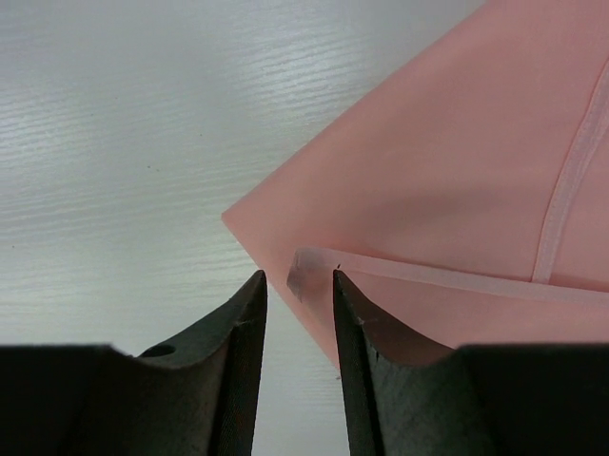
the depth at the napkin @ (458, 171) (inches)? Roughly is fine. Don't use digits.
Seven inches
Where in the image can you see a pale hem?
(428, 277)
